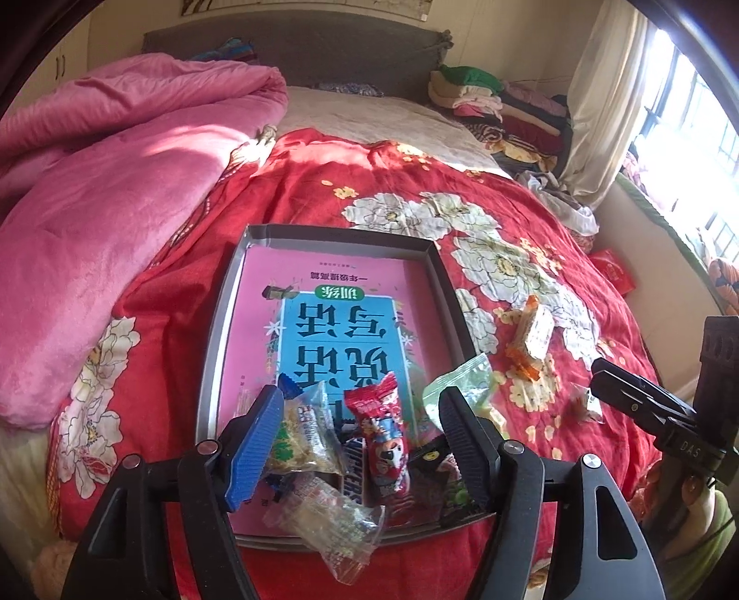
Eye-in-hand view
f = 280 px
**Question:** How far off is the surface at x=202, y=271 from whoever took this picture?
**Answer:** 0.254 m

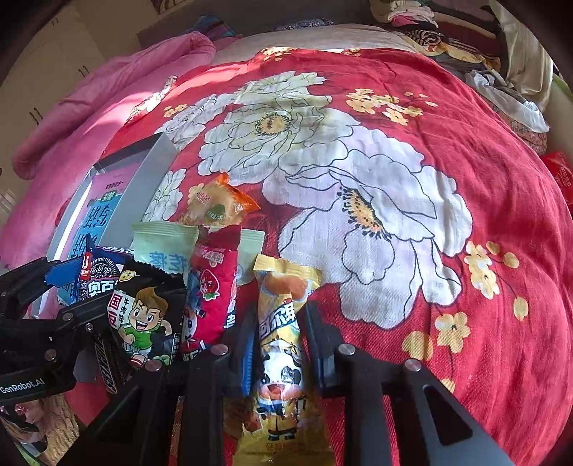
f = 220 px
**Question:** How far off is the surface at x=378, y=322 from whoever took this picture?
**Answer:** 0.103 m

